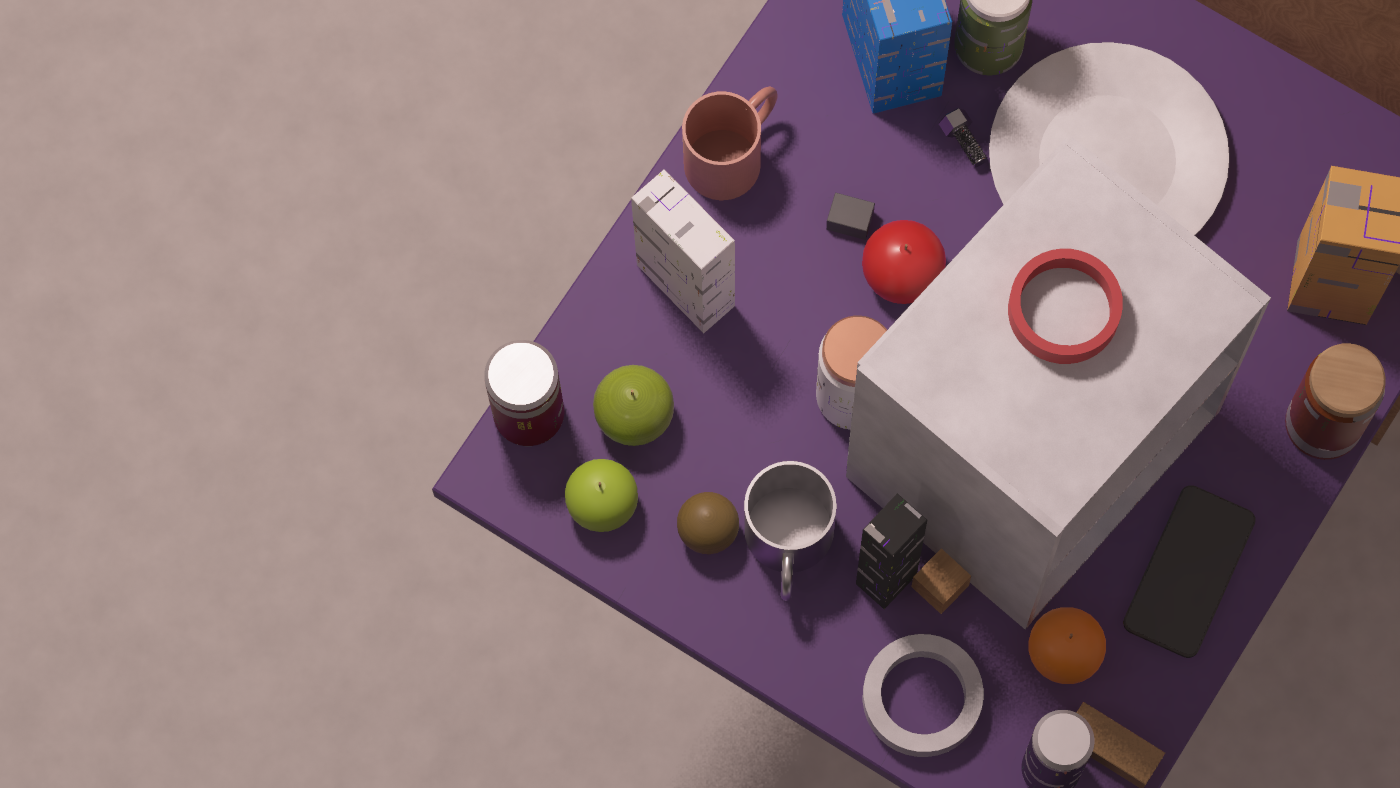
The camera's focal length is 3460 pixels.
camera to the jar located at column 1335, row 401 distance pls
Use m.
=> 3.04 m
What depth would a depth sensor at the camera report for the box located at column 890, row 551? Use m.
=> 2.96 m
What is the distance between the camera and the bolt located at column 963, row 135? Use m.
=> 3.26 m
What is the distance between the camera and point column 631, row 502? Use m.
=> 3.13 m
